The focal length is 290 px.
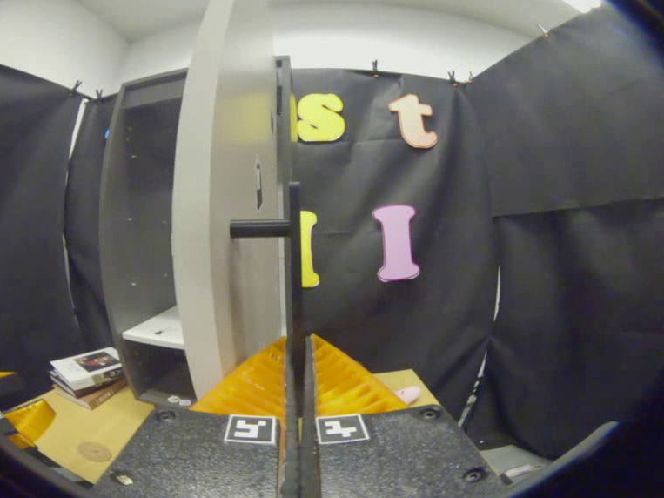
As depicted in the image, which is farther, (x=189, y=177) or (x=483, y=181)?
(x=483, y=181)

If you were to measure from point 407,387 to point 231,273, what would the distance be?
2.966 feet

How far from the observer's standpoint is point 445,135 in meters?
1.024

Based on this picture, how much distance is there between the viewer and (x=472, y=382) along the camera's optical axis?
106.5 centimetres

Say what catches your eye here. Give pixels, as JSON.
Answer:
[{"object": "door handle", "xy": [293, 276]}]

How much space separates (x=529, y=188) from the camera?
0.801 m

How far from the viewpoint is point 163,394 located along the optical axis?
49.0cm

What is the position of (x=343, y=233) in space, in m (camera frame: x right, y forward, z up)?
(0.042, 1.022, 0.062)

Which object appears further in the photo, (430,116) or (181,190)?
(430,116)

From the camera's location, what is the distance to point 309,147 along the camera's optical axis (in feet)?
3.262

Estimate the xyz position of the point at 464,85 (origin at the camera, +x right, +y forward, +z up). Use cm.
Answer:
(68.0, 103.1, 86.6)

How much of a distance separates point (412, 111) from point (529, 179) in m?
0.580

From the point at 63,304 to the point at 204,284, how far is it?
1.218 metres

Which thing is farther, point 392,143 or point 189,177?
point 392,143

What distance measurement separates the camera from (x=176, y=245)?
0.090m

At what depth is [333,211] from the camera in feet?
3.340

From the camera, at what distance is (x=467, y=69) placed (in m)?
1.042

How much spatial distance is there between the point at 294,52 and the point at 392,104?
1.822 ft
